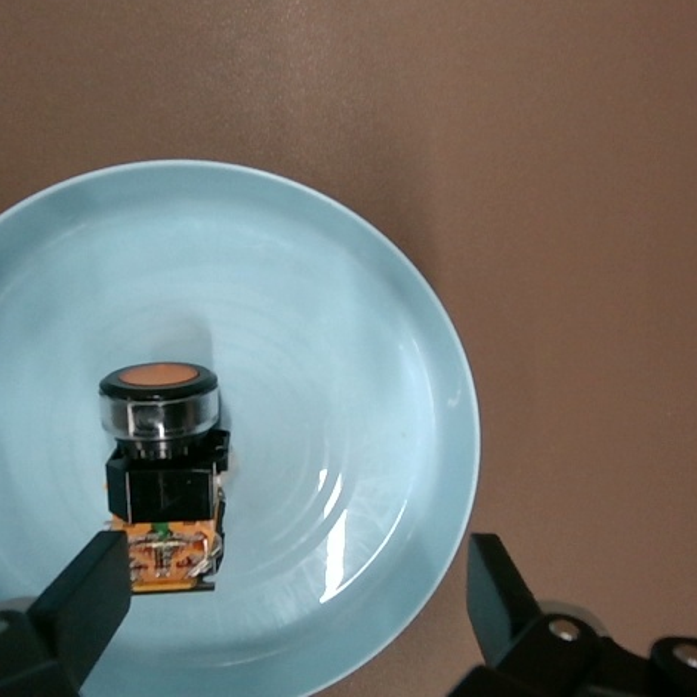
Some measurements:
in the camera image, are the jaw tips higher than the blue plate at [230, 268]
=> No.
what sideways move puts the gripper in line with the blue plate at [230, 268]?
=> Left: 24 mm.
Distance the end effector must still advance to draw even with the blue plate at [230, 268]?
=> 30 mm.
